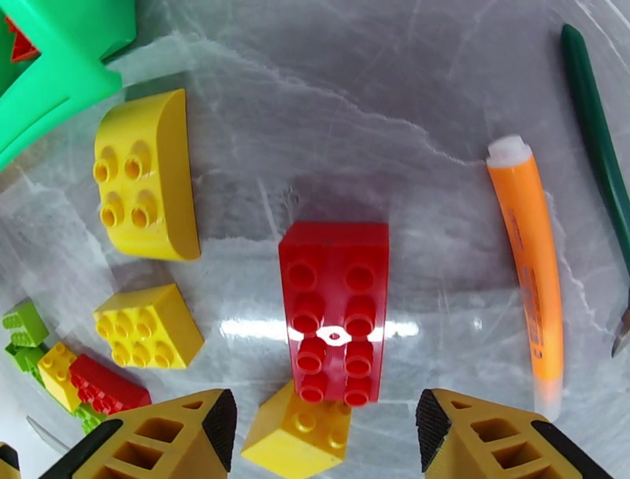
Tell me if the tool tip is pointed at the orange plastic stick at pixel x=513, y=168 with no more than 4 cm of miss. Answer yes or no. No.
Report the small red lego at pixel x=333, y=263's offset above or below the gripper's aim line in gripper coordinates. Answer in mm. It's 37 mm up in the gripper's frame.
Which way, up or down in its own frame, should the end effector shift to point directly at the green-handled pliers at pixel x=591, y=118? You'd move up.
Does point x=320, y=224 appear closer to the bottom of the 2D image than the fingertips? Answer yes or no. No.
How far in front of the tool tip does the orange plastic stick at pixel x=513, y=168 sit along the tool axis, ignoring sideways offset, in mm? Around 23 mm to go.
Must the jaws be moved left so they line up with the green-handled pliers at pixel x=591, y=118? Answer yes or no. No.
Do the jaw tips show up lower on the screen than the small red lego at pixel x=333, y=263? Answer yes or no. Yes.
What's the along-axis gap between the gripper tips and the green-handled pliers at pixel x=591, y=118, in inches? Around 1.0 in to go.
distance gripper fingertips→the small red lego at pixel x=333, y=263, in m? Something like 0.043 m.
